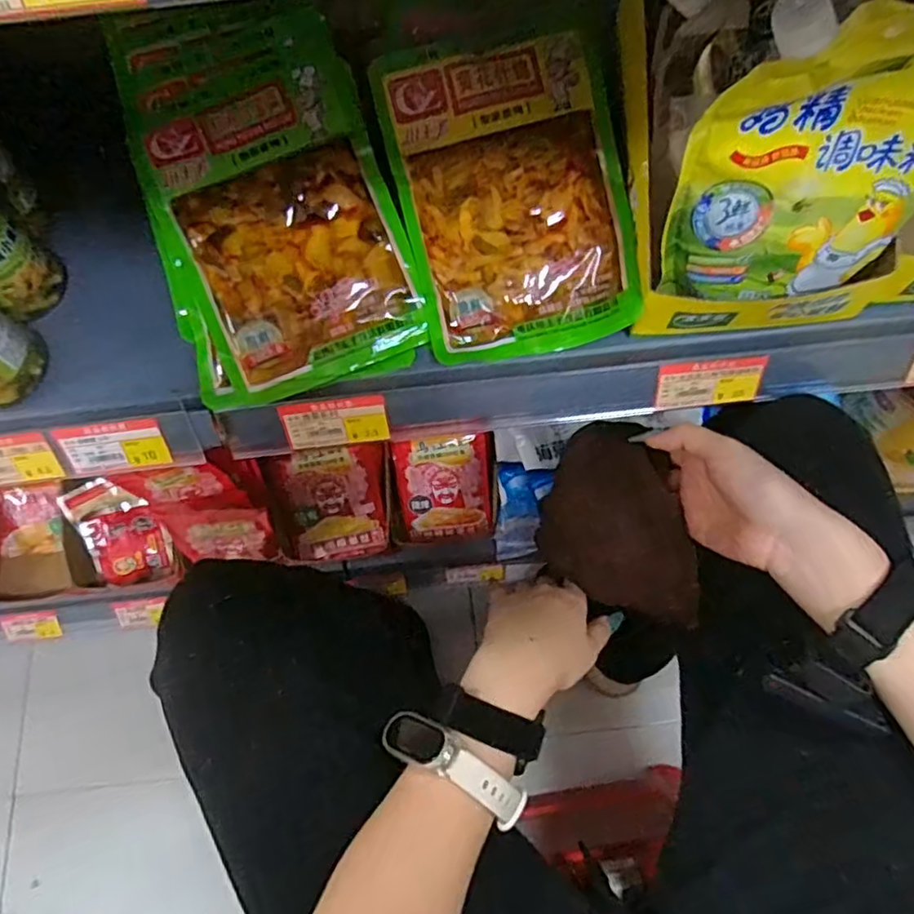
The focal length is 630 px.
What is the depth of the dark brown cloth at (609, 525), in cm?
46.1
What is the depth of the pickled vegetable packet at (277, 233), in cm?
39.3
